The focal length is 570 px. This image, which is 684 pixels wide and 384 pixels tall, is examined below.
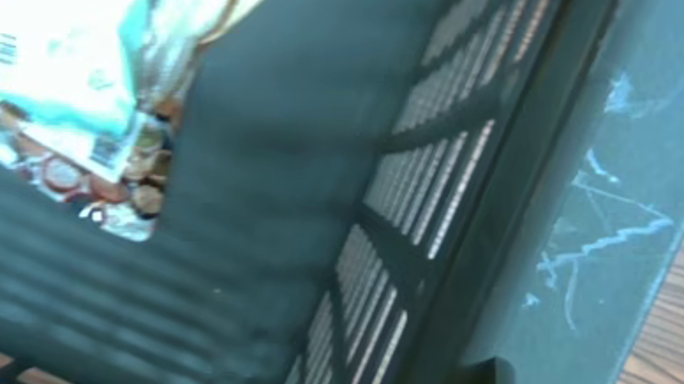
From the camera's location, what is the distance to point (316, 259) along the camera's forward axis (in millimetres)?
309

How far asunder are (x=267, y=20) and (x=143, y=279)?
6.06 inches

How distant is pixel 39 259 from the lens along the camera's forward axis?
0.316m

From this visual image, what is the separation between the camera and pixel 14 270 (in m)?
0.316

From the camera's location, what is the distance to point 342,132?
30.8cm

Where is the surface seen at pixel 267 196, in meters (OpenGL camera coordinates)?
(-0.040, -0.003, -0.311)

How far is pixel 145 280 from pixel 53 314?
0.183 ft

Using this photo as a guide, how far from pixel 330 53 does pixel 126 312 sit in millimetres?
180

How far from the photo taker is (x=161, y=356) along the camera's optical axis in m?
0.313

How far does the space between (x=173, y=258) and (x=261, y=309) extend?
0.183ft

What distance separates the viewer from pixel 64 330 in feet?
1.034

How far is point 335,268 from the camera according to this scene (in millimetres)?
303

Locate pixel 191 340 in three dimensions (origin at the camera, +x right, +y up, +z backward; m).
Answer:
(-0.083, -0.083, -0.313)

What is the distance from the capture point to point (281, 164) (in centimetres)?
31.0

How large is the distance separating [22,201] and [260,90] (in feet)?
0.472

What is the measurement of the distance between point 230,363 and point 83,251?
0.102 meters

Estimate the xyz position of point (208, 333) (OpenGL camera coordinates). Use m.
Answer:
(-0.074, -0.079, -0.313)

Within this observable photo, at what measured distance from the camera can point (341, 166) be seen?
1.011 feet
